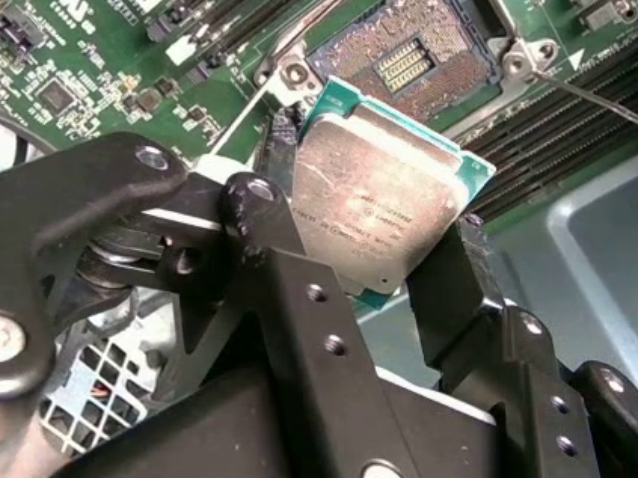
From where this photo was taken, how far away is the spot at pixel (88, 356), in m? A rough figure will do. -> 0.30
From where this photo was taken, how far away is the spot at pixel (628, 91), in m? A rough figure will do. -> 0.24
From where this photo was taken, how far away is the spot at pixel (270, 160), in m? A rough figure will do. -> 0.15
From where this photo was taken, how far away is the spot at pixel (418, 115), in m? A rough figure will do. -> 0.24
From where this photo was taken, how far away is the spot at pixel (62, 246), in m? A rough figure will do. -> 0.08
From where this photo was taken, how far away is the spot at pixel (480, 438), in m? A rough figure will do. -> 0.09
